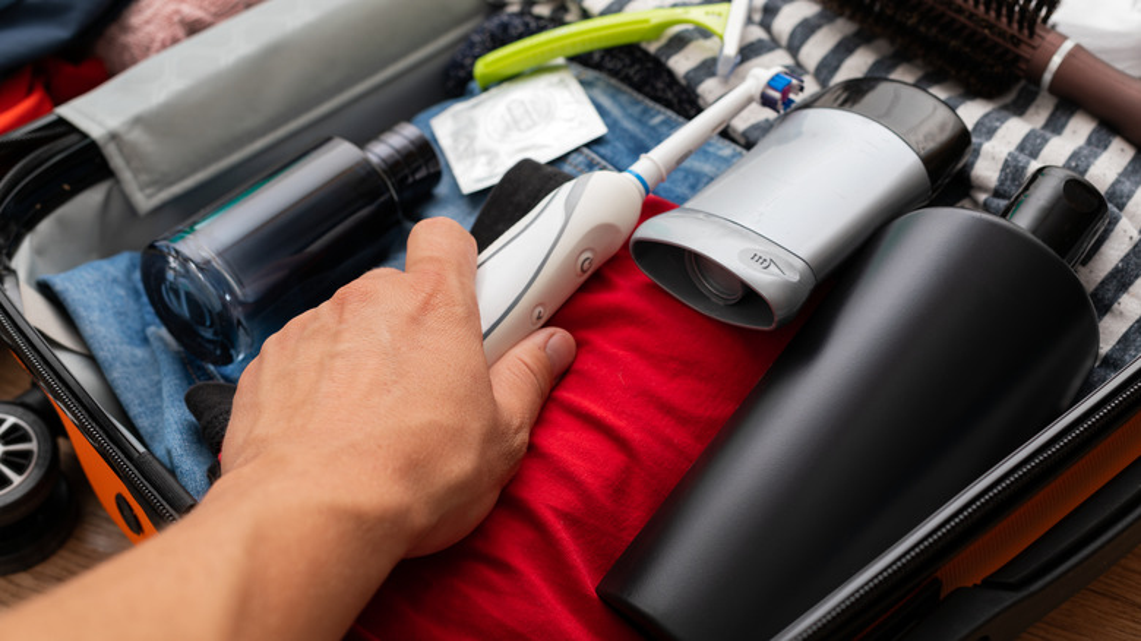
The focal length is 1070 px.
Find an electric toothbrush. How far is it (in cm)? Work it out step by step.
Position in the image: (593, 221)
Opposite edges: (481, 315), (780, 69)
Span in pixels = sqrt((780 - 481)^2 + (315 - 69)^2) = 387 px
Physical span: about 17.0 cm
Depth = focal length * physical span / span in pixels = 1070 * 17.0 / 387 = 47.0 cm
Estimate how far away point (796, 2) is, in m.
0.623
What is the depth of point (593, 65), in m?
0.642
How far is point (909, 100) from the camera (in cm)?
46.5
